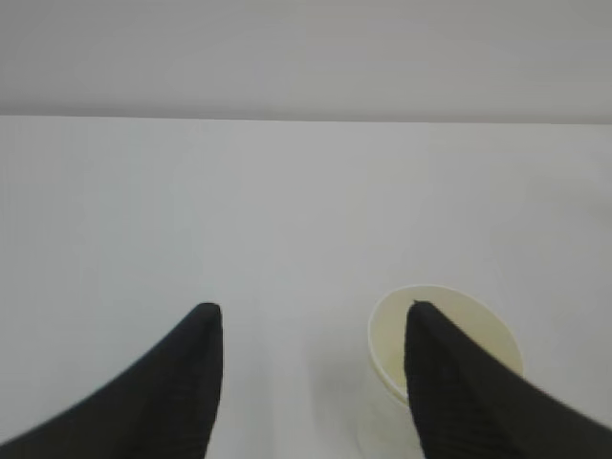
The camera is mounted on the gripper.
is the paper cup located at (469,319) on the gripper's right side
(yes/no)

yes

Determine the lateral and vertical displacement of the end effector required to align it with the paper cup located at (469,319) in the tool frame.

right 8.1 centimeters, down 6.5 centimeters

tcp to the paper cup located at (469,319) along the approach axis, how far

10.6 centimeters

